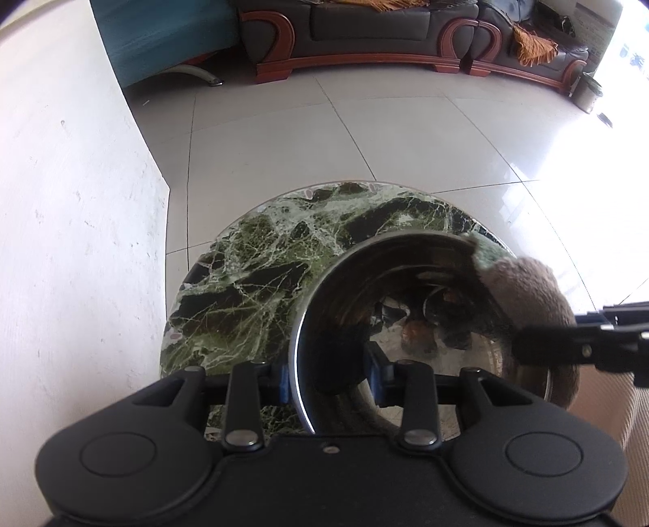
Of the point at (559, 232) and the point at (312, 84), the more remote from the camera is the point at (312, 84).
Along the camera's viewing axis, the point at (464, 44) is 46.9 inches out.
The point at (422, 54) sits 49.5 inches from the camera.
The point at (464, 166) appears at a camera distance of 39.7 inches.
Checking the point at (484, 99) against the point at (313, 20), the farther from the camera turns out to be the point at (484, 99).
